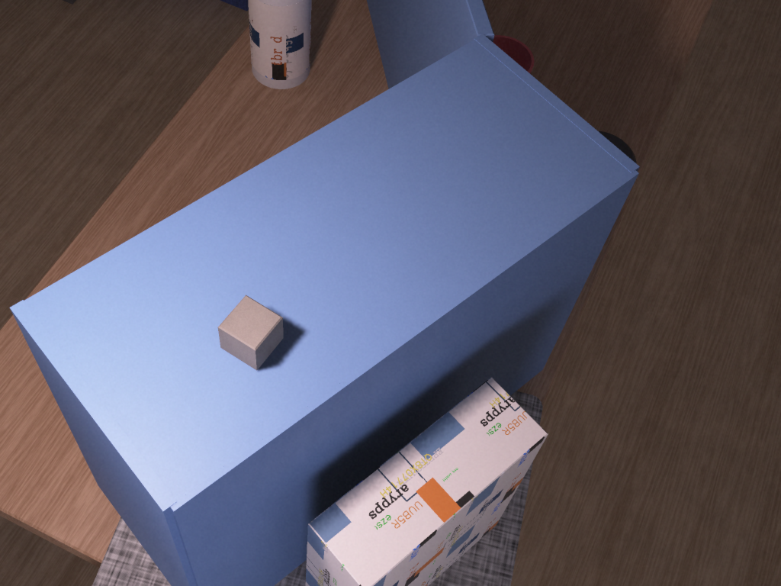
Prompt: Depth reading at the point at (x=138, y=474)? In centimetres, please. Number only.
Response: 54

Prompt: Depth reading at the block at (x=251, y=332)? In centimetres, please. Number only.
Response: 56

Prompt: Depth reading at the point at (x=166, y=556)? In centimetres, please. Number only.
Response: 68

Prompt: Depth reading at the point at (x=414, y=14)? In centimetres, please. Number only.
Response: 95

